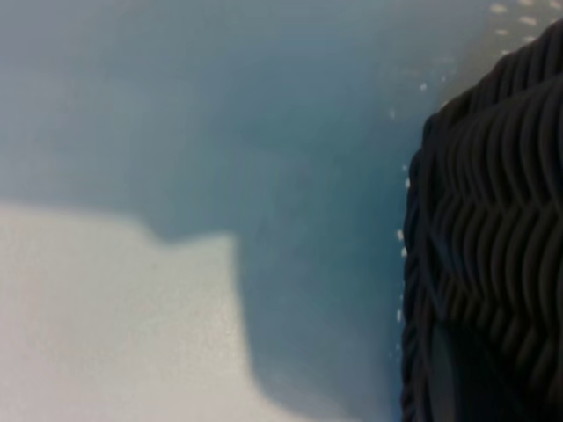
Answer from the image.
### depth of the point at <456, 65>
Use a full sentence.
Relative to the camera, the point at <456, 65> sits at a depth of 15.7 cm.

### depth of the point at <321, 18>
Use a full sentence.
Relative to the camera, the point at <321, 18> sits at a depth of 14.7 cm.

### depth of the point at <252, 175>
Use a full sentence.
Relative to the camera, the point at <252, 175> sits at a depth of 15.5 cm.

### depth of the point at <123, 387>
Use a full sentence.
Relative to the camera, the point at <123, 387> sits at a depth of 17.0 cm.

### depth of the point at <83, 238>
Use a full sentence.
Relative to the camera, the point at <83, 238> sits at a depth of 15.4 cm.

